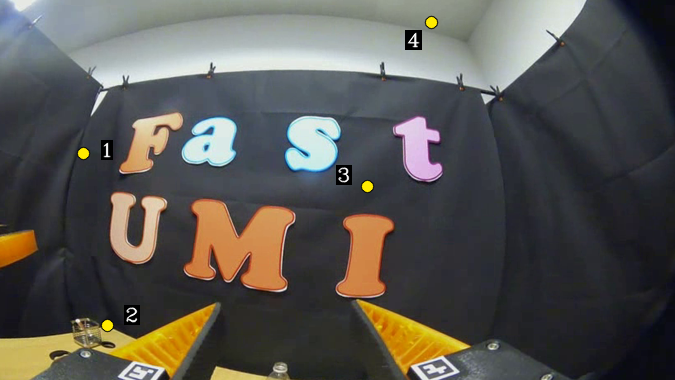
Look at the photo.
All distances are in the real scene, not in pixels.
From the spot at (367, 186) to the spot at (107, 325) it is 118.3 centimetres.
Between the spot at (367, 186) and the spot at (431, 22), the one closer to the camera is the spot at (367, 186).
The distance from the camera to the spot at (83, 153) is 71.3 centimetres.
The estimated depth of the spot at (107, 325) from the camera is 62.0 centimetres.
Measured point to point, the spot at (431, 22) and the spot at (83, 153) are 258.2 centimetres apart.
